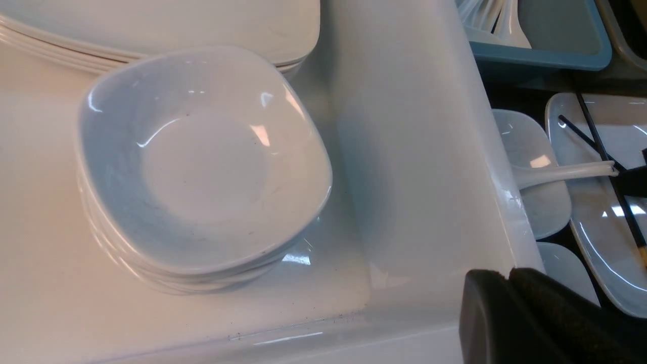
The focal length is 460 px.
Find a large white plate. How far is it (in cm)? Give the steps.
Pixel: (131, 29)
Edge pixels: (21, 32), (318, 32)
Size in pixels = 318 − 21 = 297 px
Physical size ≈ 20.0 cm
Depth = focal length × physical size ÷ size in pixels = 460 × 20.0 ÷ 297 = 31.0 cm
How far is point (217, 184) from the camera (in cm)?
26.0
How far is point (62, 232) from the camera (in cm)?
29.9
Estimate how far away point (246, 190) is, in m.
0.263
